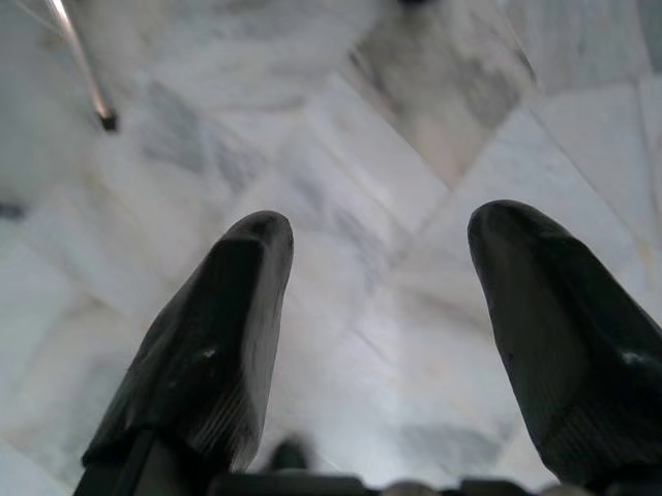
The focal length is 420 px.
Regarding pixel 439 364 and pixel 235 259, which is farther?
pixel 439 364

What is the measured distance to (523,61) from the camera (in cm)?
79.7

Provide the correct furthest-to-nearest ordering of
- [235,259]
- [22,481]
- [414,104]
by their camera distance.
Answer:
[414,104] → [22,481] → [235,259]

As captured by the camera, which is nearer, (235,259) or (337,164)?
(235,259)

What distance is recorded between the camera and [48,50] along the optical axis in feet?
2.589

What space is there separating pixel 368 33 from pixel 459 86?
203 mm

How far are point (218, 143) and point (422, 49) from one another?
0.426m

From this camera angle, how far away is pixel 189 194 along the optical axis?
27.22 inches

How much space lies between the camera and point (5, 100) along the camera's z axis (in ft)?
2.574

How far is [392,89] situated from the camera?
0.769 meters

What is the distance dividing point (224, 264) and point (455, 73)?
2.704 feet

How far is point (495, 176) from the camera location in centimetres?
73.5

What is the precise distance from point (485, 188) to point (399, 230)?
0.175m

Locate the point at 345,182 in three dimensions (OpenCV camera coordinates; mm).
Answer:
(26, -105, 712)

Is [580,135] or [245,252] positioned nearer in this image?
[245,252]

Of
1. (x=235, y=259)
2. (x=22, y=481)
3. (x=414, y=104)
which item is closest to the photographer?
(x=235, y=259)

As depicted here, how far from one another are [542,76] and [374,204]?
426 mm

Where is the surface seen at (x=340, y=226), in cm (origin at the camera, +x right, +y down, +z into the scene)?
(1.7, -2.9, 69.4)

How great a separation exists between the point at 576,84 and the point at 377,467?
0.779 metres

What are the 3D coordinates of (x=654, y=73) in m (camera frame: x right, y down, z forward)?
(0.637, -0.335, 0.816)

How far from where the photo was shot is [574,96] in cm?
79.2

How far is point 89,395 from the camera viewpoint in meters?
0.613

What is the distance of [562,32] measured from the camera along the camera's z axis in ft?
2.677
